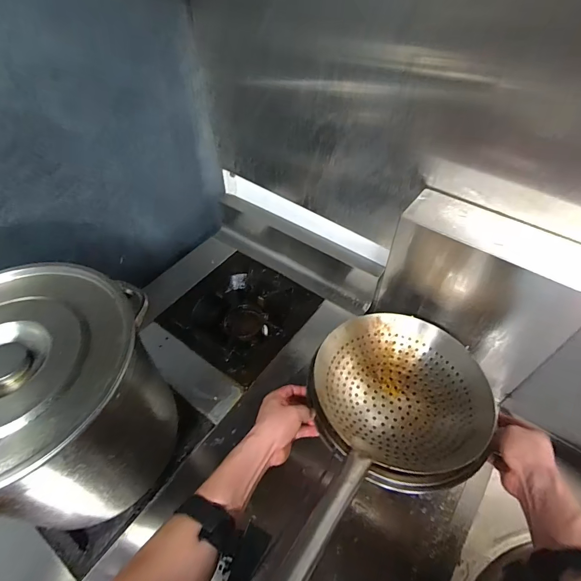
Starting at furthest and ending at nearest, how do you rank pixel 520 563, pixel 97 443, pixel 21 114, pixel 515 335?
pixel 515 335 → pixel 21 114 → pixel 520 563 → pixel 97 443

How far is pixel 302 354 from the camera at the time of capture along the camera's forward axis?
82.2cm

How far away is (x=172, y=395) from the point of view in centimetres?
69.6

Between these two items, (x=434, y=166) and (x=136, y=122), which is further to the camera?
(x=136, y=122)

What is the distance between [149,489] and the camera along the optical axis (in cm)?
60.2

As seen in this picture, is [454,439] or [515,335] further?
[515,335]

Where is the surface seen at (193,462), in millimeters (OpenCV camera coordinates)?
(-182, 322, 672)

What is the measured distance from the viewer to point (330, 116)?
2.235 ft

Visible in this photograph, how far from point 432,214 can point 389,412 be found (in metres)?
0.339

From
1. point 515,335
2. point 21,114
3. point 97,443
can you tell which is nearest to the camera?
point 97,443

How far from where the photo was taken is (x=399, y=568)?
56.7 cm

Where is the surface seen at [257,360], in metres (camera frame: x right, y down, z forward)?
(-0.073, 0.156, 0.794)

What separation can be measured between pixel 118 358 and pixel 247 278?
0.543 metres

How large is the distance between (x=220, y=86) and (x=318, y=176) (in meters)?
0.315

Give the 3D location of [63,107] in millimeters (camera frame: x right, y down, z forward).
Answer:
(-453, -366, 717)

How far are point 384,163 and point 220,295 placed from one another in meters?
0.512

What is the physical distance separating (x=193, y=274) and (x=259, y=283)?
0.174 metres

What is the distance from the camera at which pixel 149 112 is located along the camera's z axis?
2.785 ft

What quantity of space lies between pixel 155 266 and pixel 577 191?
3.114ft

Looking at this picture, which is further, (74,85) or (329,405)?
(74,85)

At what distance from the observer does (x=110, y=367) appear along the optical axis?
0.428m

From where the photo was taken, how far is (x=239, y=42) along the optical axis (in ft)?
2.362

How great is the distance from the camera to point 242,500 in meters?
0.444
